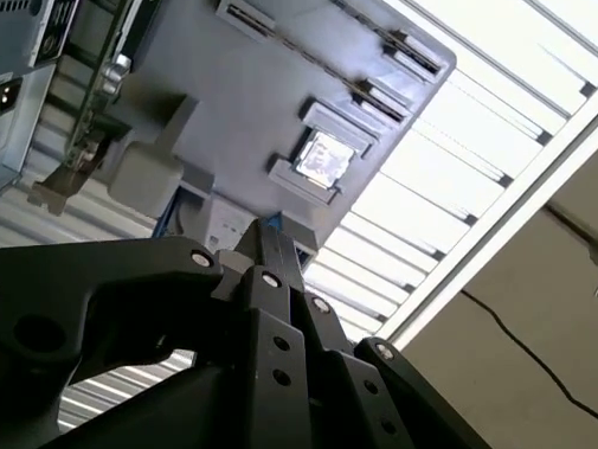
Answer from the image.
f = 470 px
Input: What's the camera depth reading for the small square silver processor chip (mm)? Number only.
Output: 341
Input: Estimate the small square silver processor chip's real width, not how big it looks in the image. Report lengths in mm. Number only.
Output: 35
